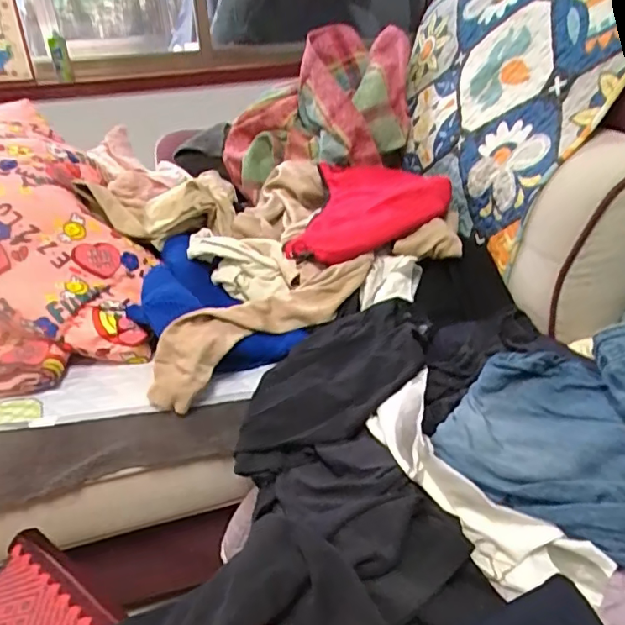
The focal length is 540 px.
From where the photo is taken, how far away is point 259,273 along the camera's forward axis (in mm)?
928

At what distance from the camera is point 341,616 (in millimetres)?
495

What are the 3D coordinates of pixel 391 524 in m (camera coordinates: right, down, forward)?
(0.080, 0.213, 0.540)

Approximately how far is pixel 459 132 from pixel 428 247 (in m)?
0.26

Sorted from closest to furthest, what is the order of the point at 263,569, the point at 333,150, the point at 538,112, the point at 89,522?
the point at 263,569 → the point at 89,522 → the point at 538,112 → the point at 333,150

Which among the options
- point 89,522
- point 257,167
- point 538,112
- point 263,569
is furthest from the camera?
point 257,167

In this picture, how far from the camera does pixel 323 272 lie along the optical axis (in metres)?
0.89

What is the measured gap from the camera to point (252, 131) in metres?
1.36

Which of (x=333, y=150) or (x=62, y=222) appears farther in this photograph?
(x=333, y=150)

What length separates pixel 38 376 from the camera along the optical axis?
79.9 centimetres

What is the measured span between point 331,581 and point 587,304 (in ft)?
1.83

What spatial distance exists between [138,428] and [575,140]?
753 mm

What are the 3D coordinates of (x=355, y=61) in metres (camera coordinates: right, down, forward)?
(0.094, -0.544, 1.167)

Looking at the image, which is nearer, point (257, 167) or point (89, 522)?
point (89, 522)

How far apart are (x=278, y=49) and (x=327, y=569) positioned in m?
2.55

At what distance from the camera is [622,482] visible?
528mm

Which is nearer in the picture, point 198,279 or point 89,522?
point 89,522

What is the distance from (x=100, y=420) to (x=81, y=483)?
87 millimetres

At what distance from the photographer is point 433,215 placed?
94.4cm

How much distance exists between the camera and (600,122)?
762 mm

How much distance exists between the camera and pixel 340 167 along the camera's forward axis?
117.4 centimetres

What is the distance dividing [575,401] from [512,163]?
0.45 metres

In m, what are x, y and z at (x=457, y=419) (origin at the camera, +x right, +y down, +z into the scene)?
(0.165, 0.122, 0.613)
